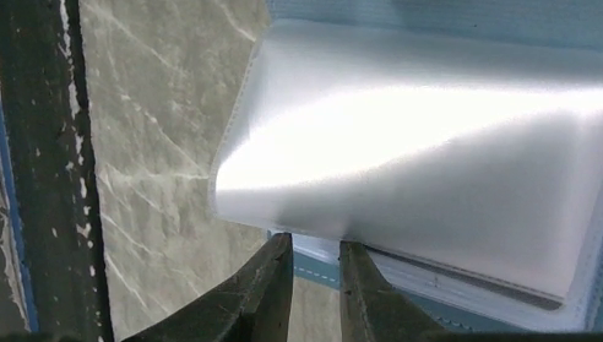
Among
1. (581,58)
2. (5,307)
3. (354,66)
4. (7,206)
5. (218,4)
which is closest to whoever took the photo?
(581,58)

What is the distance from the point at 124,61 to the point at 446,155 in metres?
0.14

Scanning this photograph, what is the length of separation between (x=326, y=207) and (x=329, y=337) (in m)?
0.07

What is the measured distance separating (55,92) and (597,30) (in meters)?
0.21

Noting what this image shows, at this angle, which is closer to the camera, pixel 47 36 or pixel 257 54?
pixel 257 54

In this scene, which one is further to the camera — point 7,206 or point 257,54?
point 7,206

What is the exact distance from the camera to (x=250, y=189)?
5.96 inches

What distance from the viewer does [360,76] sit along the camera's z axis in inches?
5.34

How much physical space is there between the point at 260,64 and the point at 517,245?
3.28 inches

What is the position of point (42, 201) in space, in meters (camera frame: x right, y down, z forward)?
(-0.128, 0.015, 0.269)

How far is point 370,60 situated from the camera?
136 millimetres

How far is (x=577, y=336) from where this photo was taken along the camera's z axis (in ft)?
0.11

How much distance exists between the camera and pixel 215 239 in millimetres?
205

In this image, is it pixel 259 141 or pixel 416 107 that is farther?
pixel 259 141

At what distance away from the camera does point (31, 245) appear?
28.7 centimetres

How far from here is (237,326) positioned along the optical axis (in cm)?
8.2

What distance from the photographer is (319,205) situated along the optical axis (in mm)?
142

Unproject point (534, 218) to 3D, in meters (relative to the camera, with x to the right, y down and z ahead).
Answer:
(0.053, 0.011, 0.118)

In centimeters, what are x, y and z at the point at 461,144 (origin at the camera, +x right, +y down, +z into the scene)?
(3.7, -0.6, 12.2)

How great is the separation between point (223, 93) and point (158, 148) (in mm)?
43

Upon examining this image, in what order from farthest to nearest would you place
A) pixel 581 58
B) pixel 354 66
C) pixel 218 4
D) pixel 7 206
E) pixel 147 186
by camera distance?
pixel 7 206 > pixel 147 186 > pixel 218 4 > pixel 354 66 > pixel 581 58

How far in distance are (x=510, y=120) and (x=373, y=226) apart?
0.04 metres

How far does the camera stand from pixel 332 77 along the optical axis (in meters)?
0.14
